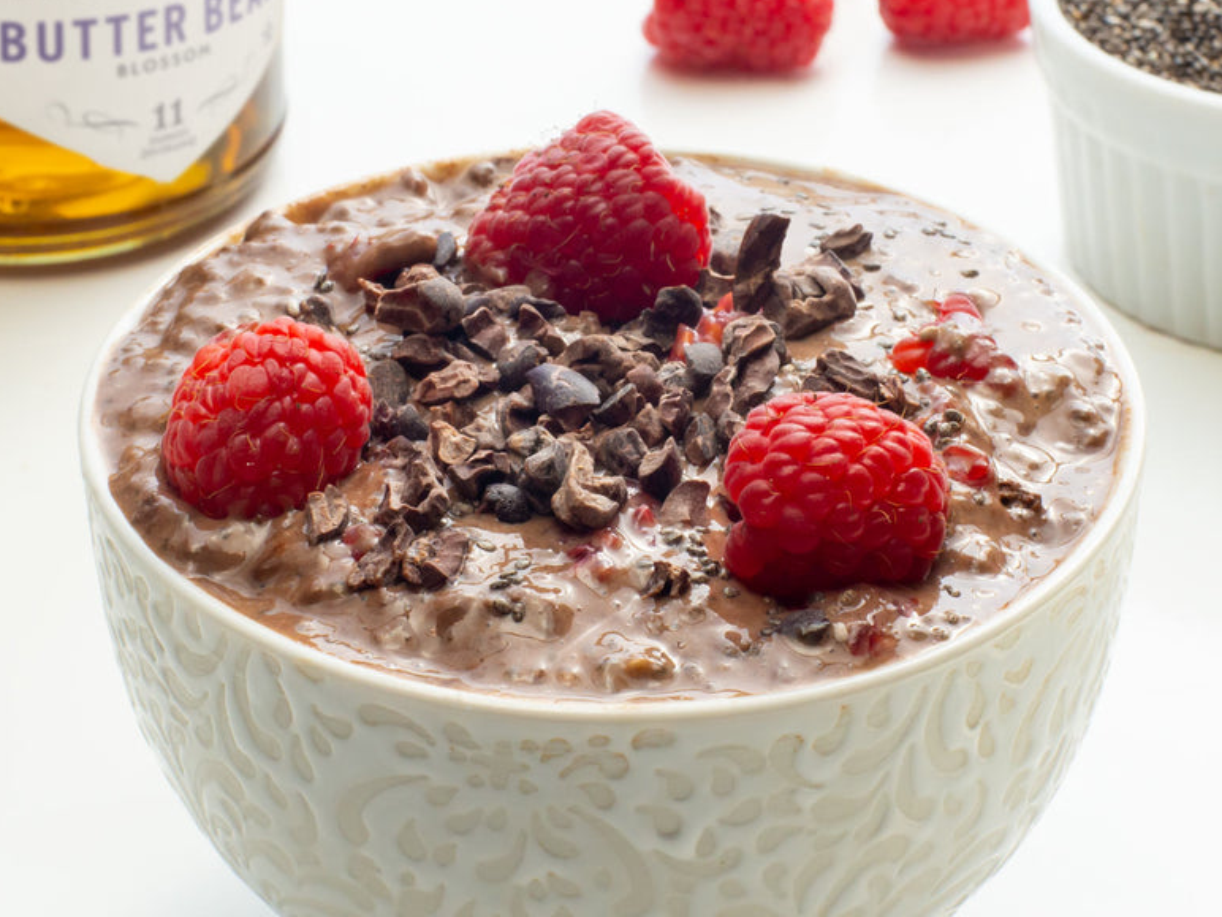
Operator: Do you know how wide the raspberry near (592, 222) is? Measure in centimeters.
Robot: It measures about 2.3 centimeters.
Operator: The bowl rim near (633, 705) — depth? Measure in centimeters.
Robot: Its depth is about 30.6 centimeters.
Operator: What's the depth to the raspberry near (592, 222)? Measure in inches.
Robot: The depth is 14.3 inches.
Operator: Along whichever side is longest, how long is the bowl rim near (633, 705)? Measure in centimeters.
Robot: Roughly 9.9 centimeters.
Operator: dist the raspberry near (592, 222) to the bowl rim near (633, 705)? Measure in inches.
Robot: Straight line: 3.0 inches.
